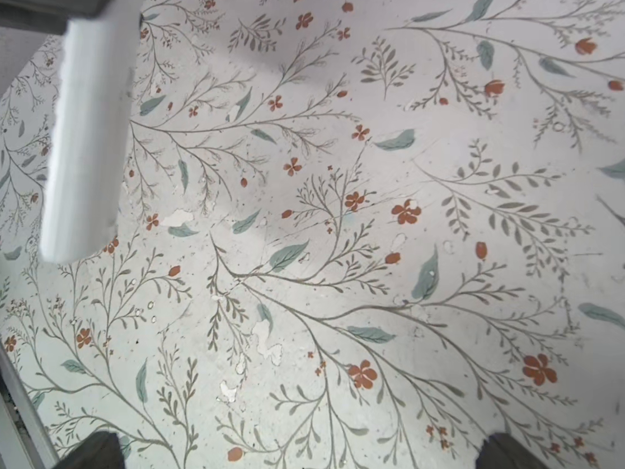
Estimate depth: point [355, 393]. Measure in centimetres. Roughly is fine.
21
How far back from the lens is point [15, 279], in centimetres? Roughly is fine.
36
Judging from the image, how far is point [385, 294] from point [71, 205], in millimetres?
167
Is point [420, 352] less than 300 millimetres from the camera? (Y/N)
Y
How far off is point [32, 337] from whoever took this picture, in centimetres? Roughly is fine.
33
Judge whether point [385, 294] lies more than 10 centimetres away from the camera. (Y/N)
Y
